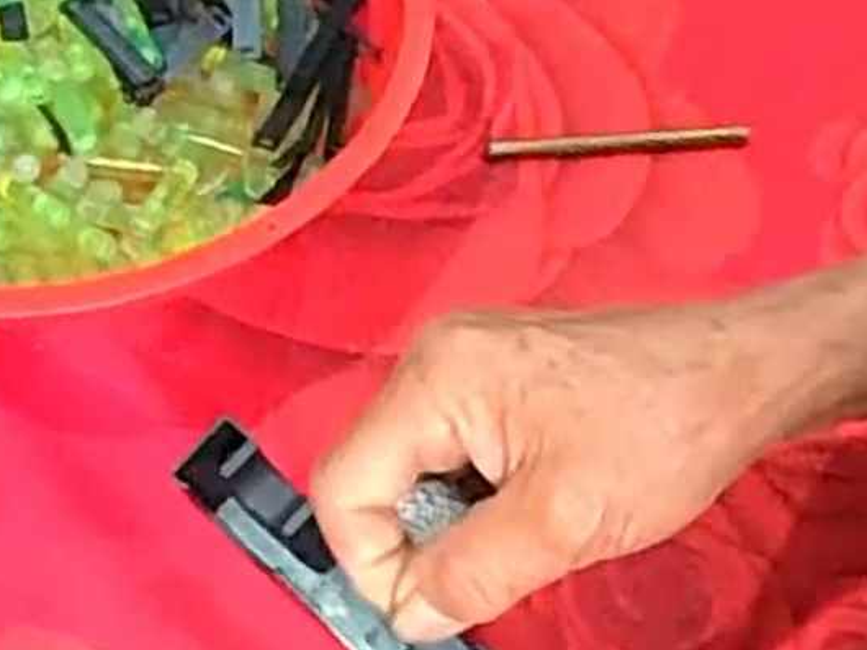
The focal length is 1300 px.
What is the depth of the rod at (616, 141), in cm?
48.6
